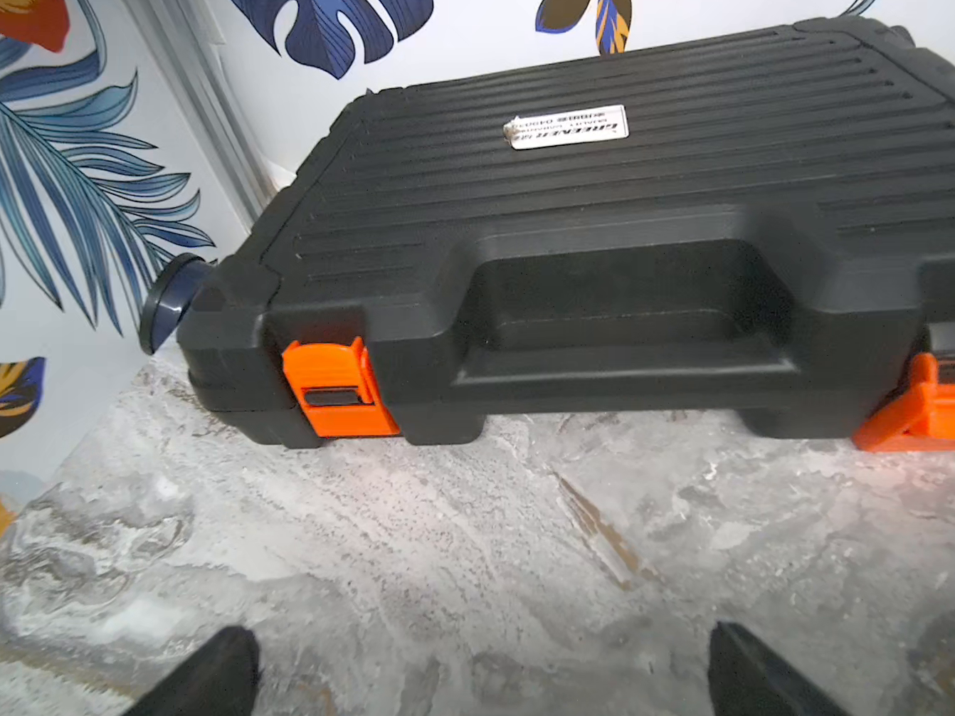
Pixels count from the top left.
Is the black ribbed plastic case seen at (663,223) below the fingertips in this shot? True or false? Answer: false
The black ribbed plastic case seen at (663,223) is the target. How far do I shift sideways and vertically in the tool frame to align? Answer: right: 6.9 centimeters, then up: 5.6 centimeters
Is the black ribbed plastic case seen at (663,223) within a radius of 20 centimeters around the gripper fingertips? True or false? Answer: true
